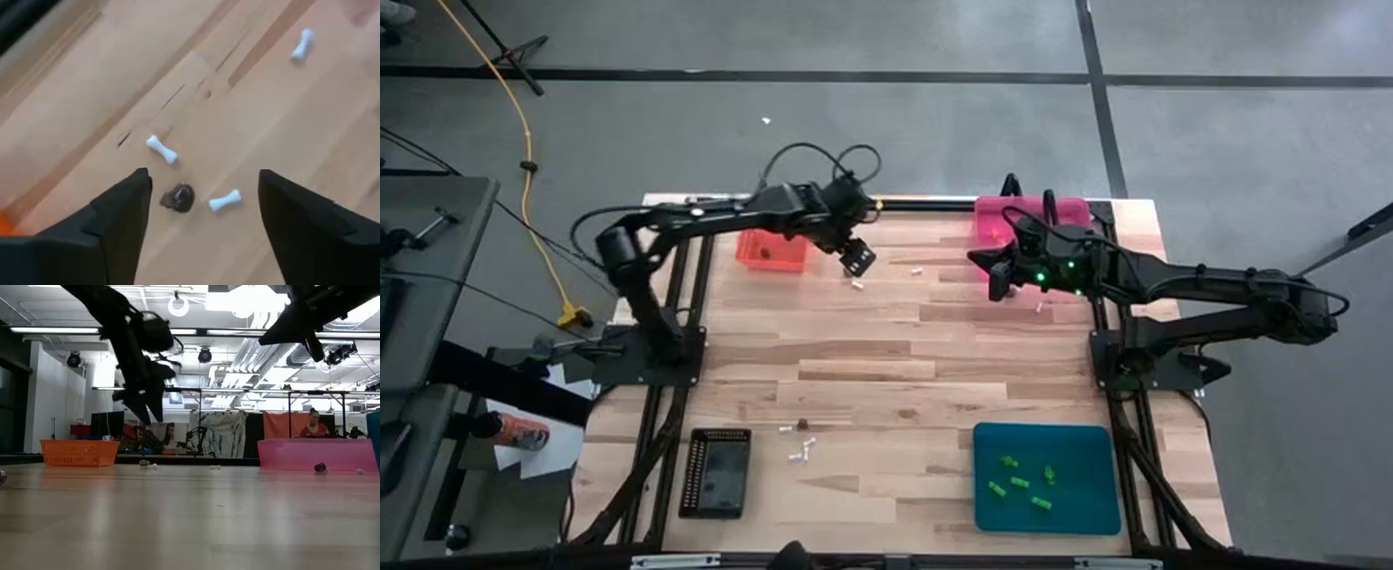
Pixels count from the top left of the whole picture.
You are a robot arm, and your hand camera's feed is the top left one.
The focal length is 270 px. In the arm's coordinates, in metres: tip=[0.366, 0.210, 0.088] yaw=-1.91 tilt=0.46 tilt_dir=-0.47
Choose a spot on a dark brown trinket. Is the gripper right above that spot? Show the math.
Dark brown trinket: at (179, 198)
Where the gripper would land: (188, 175)
Gap right in the picture: about -0.007 m
Gap up in the picture: about -0.015 m
Picture right, in the arm's axes = (cos(yaw), sin(yaw)) = (cos(-1.91), sin(-1.91)) = (-0.333, -0.943)
Picture up, in the arm's axes = (-sin(yaw), cos(yaw)) = (0.943, -0.333)
Move = gap right * picture right + gap up * picture up = -0.007 * (-0.333, -0.943) + (-0.015) * (0.943, -0.333) = (-0.012, 0.012) m
New position = tip + move = (0.366, 0.210) + (-0.012, 0.012) = (0.354, 0.222) m
Length of the move = sqrt((-0.012)^2 + 0.012^2) = 0.017 m
Lined up (within 0.02 m)? 0.017 < 0.02, so yes
